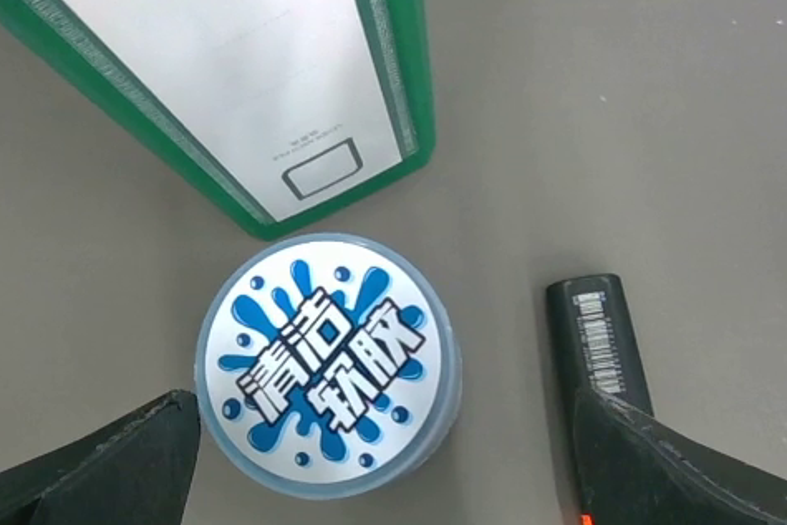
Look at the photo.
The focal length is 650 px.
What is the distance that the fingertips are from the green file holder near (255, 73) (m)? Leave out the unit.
0.08

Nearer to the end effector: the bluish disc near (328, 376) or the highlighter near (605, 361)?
bluish disc

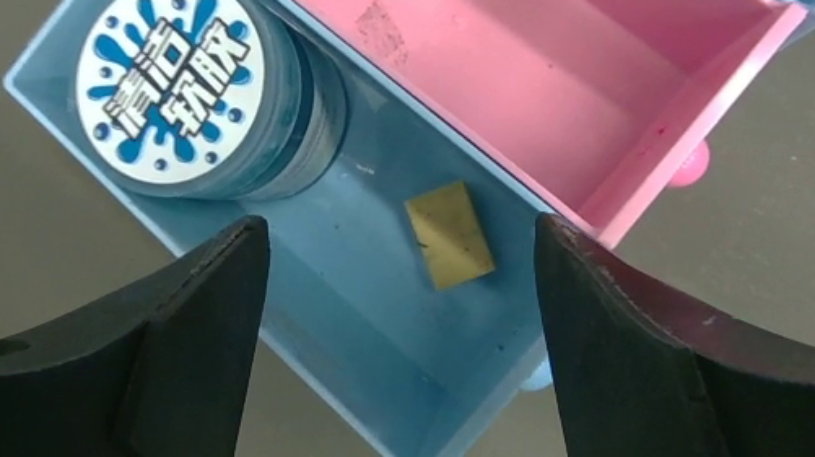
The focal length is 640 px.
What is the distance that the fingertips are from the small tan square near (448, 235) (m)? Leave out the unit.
0.07

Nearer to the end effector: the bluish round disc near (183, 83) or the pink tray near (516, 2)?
bluish round disc

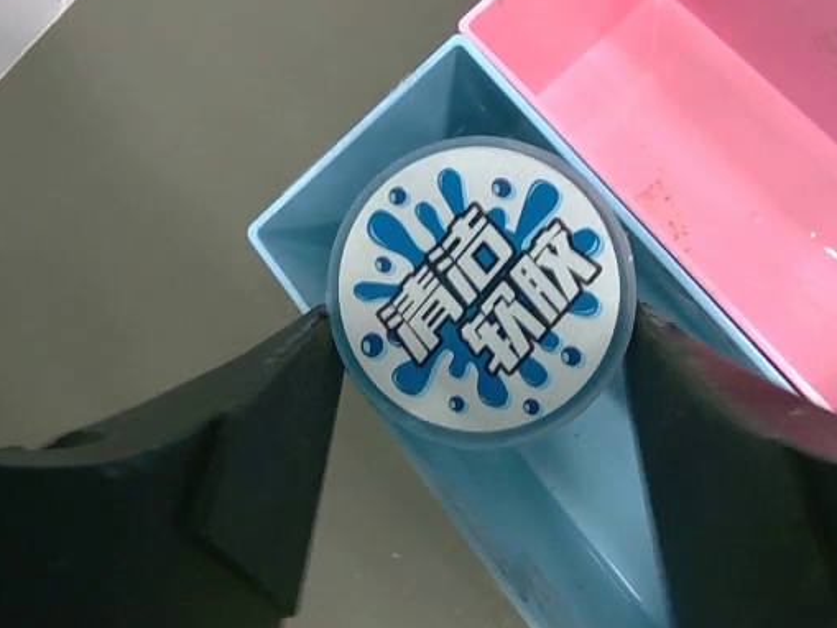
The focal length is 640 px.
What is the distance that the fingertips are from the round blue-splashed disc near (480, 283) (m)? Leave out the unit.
0.02

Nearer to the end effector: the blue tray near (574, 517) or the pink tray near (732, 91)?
blue tray

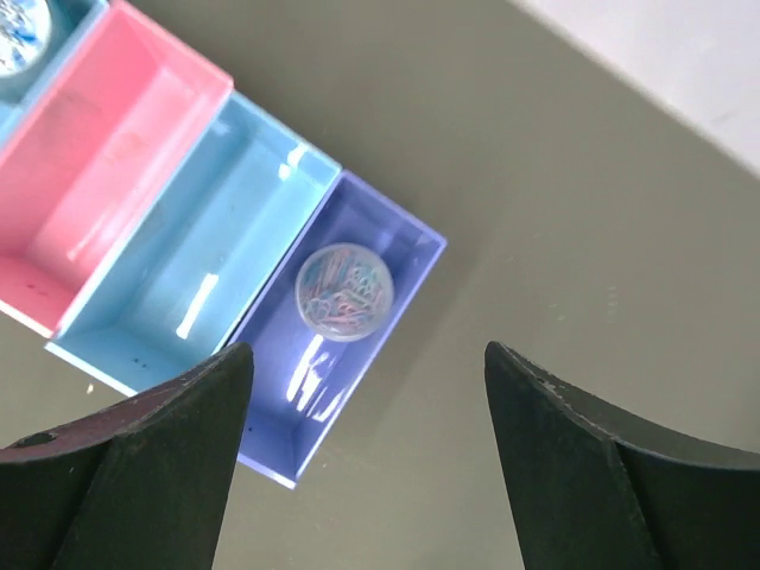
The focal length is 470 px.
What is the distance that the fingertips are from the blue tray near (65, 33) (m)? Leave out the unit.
0.24

